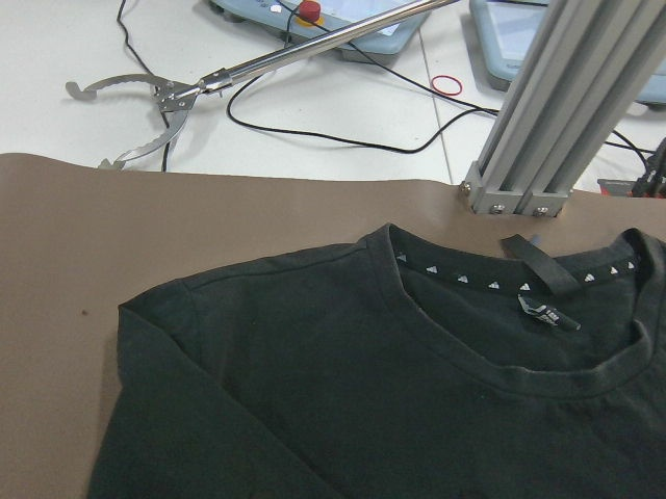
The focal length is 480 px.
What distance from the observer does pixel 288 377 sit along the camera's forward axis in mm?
265

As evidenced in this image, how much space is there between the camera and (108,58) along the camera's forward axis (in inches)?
23.65

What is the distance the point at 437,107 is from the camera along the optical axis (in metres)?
0.602

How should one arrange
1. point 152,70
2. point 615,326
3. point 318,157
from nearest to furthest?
point 615,326
point 318,157
point 152,70

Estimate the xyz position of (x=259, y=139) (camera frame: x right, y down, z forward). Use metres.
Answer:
(-0.082, -0.125, 0.539)

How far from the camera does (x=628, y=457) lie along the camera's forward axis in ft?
0.838

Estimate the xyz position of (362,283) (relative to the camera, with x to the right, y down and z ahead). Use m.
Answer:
(0.018, 0.019, 0.301)

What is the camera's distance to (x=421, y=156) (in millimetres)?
547

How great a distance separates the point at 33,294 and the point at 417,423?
9.18 inches

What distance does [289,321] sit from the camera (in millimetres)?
285

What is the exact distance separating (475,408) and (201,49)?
1.854 feet

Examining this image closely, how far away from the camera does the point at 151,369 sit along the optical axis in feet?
0.801

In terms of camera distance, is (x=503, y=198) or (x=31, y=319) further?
(x=503, y=198)

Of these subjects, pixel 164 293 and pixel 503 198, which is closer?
pixel 164 293

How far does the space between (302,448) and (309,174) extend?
0.327 metres

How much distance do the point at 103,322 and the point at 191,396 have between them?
0.083 m

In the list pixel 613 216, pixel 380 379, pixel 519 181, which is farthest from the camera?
pixel 613 216

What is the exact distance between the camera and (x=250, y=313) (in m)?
0.277

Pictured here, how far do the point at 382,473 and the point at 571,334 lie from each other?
0.144m

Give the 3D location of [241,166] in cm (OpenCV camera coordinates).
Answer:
(-9.7, -9.0, 51.2)

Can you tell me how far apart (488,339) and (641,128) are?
1.606 feet

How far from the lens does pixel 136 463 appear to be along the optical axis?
222mm
